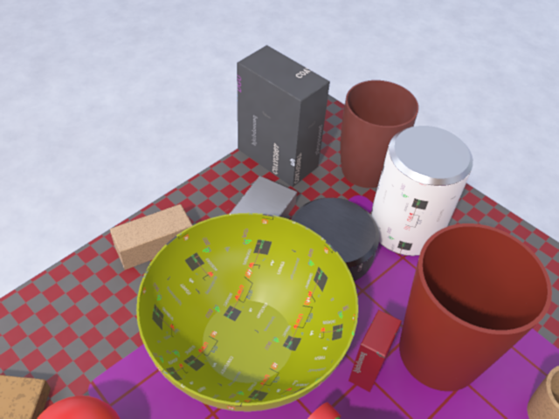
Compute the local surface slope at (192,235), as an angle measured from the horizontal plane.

82°.

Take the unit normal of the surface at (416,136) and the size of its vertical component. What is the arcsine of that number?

90°.

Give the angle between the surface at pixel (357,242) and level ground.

0°.

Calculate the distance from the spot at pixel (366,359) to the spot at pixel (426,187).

153 millimetres.

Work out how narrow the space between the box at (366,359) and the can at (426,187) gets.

108 millimetres.

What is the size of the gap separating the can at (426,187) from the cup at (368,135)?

16 millimetres.

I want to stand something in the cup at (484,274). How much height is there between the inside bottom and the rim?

118 millimetres.

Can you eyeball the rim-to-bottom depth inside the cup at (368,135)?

90 millimetres.

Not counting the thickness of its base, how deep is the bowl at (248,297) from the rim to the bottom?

69 millimetres.

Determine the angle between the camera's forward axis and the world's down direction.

40°.

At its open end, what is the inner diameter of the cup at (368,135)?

69 millimetres.

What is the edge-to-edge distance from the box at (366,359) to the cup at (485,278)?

7 millimetres.

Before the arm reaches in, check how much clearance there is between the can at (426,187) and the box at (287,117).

83 millimetres.

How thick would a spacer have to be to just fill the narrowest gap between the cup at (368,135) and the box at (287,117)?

18 millimetres.

